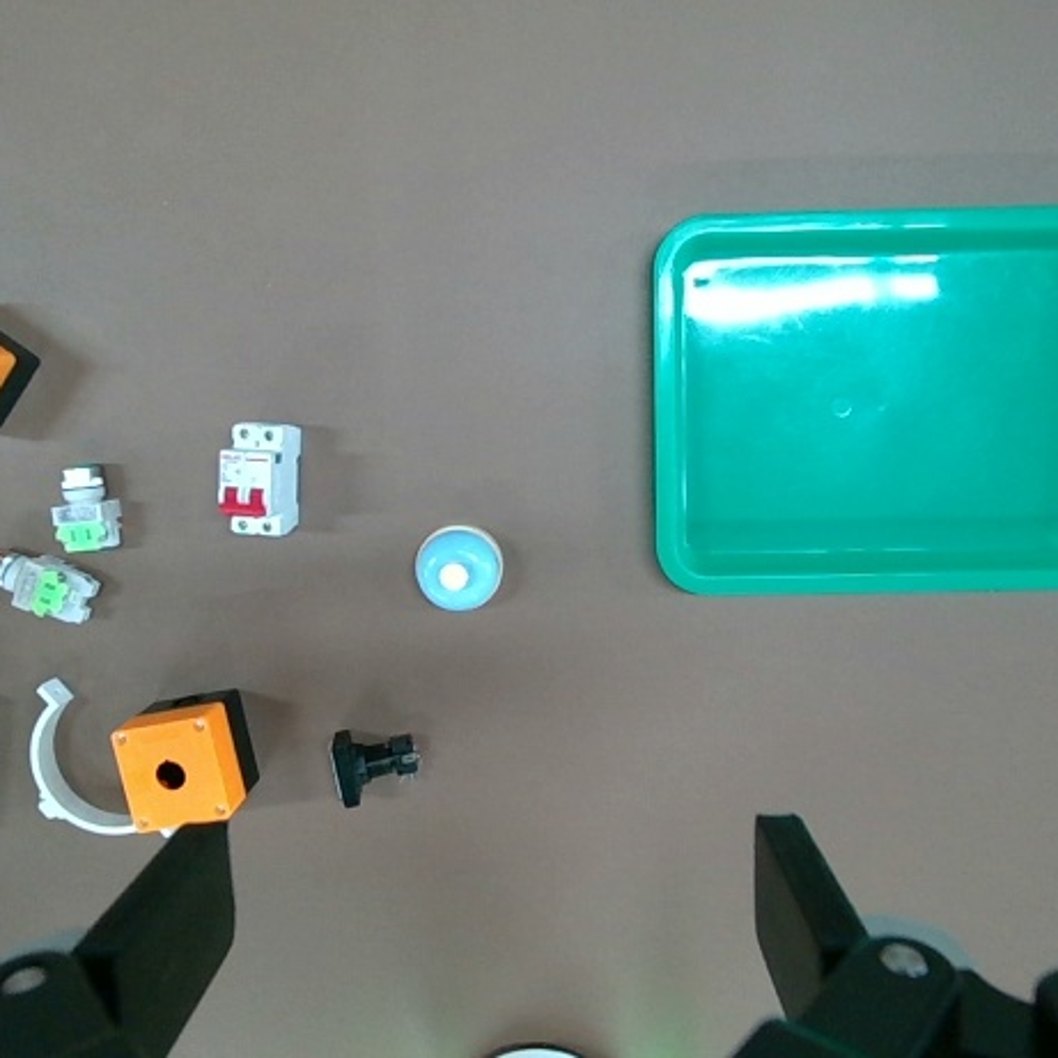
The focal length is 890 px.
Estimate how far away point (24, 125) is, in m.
0.635
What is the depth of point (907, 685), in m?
0.667
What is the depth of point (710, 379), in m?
0.643
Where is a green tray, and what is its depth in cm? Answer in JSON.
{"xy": [896, 393], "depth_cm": 63.9}
